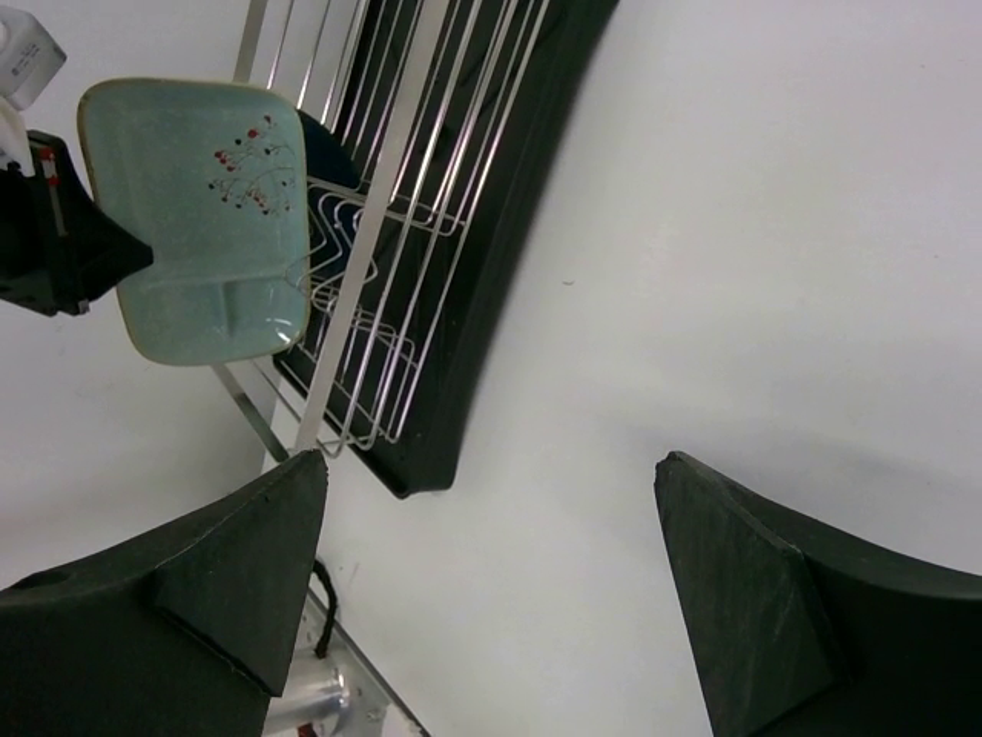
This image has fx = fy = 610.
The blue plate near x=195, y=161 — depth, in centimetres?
40.2 cm.
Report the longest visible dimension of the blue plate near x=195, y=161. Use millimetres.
196 mm.
